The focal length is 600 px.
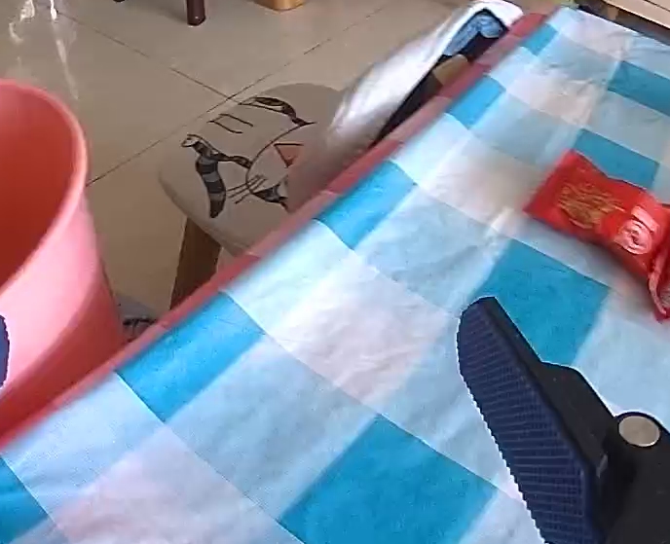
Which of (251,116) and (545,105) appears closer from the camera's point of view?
(545,105)

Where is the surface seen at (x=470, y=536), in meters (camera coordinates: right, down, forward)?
(0.050, 0.094, 0.193)

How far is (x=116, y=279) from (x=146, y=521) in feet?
2.337

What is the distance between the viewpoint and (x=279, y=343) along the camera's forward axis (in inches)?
9.59

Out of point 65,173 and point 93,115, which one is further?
point 93,115

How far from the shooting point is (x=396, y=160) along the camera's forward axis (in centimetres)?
30.8

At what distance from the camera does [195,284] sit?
747 mm

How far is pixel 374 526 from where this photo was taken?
0.644 feet

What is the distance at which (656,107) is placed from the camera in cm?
36.2

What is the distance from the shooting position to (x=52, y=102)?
26.8 cm

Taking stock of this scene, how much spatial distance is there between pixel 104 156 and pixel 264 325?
2.985ft

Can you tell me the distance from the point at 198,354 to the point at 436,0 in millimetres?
1443

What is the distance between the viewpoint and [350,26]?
4.390 ft

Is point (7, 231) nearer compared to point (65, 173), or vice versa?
point (65, 173)

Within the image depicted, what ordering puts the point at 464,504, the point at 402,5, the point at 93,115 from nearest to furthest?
the point at 464,504 → the point at 93,115 → the point at 402,5

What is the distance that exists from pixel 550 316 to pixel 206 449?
0.501ft

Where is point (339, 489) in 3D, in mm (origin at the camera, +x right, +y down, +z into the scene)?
(4, 78, 205)

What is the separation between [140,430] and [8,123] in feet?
0.635

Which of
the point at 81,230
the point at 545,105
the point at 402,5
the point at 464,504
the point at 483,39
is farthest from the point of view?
the point at 402,5

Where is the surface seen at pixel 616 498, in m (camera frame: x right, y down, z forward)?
(0.040, 0.033, 0.074)

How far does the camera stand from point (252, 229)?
0.545 metres

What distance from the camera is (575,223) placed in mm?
277

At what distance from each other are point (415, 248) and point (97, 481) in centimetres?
17.0
